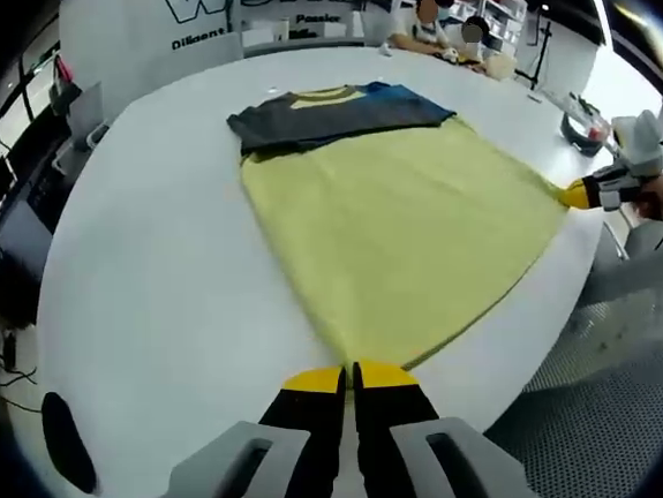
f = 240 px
The photo places the white table at column 165, row 266 at a depth of 17.6 cm.
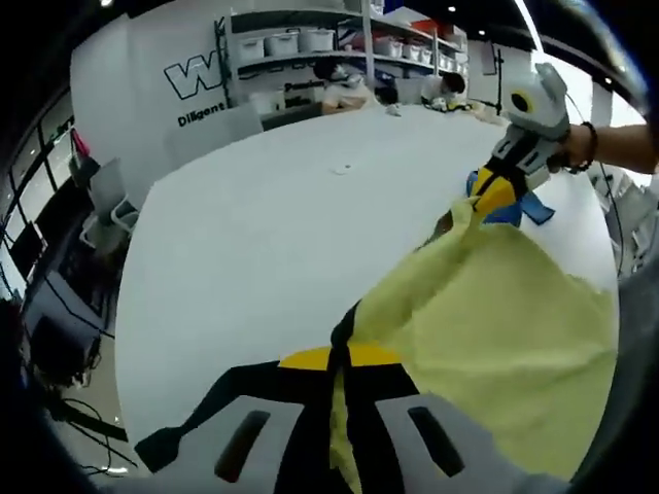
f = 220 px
The photo places the yellow garment at column 494, row 319 at a depth of 15.0 cm.
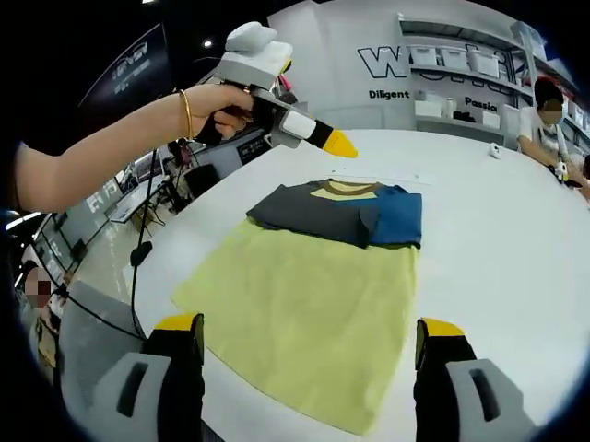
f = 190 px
The photo places the yellow-green template cloth at column 304, row 313 at a depth of 22.1 cm.
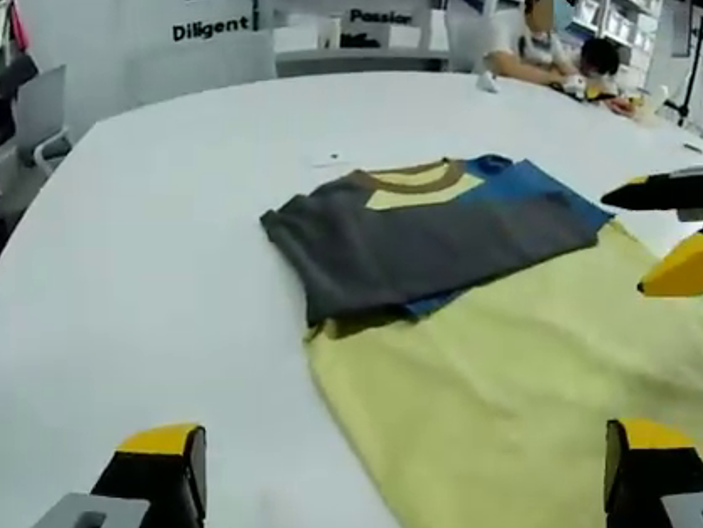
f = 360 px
The photo places the pale yellow template sheet at column 525, row 387 at a depth of 18.6 cm.
